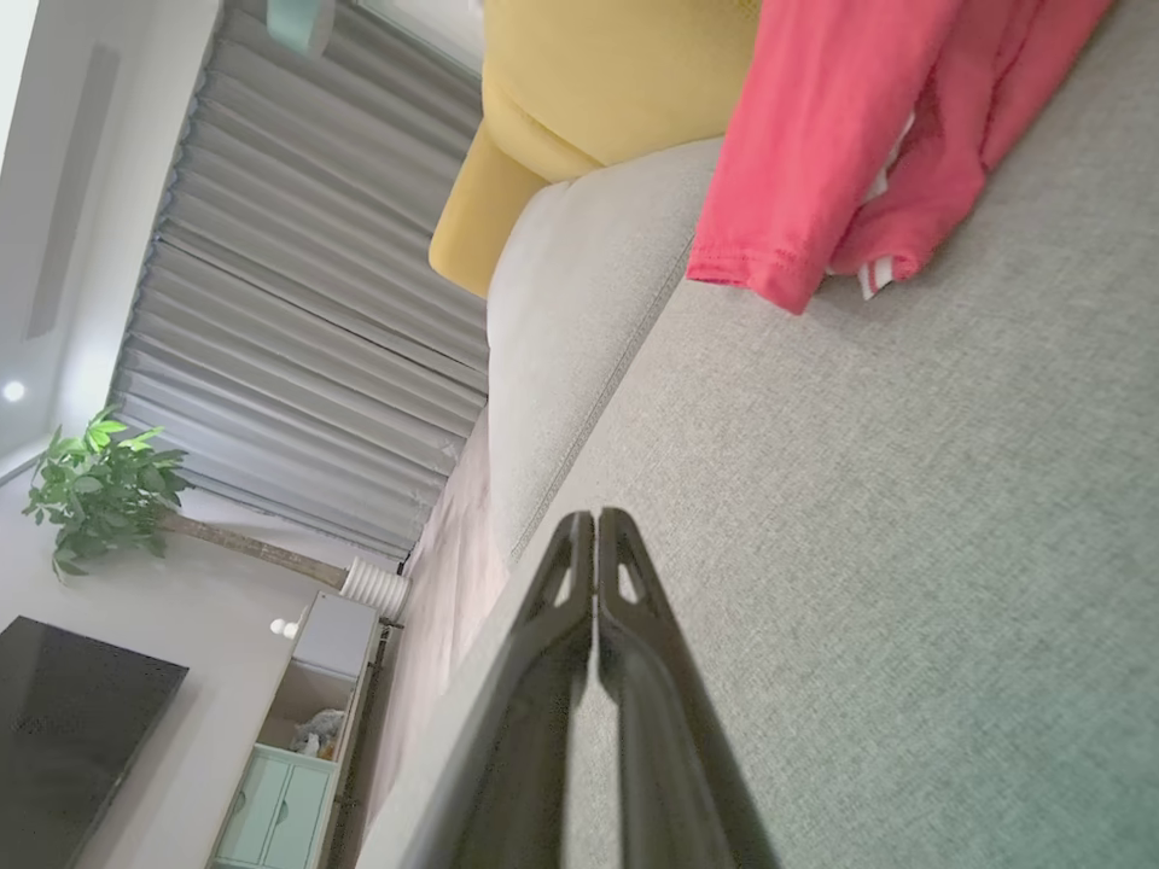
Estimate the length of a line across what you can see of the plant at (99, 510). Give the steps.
Real span ≈ 79.5 cm
Edge pixels: (78, 573), (127, 428)
Span in pixels = √((127 − 78)² + (573 − 428)²) = 153 px
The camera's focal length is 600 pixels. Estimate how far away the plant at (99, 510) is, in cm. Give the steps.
Depth = focal length × real span / span in pixels = 600 × 79.5 / 153 = 311.8 cm
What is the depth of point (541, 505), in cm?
66.1
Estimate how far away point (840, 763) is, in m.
0.155
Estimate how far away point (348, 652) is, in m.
2.869
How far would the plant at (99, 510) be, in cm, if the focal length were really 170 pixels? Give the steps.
Depth = focal length × real span / span in pixels = 170 × 79.5 / 153 = 88.3 cm
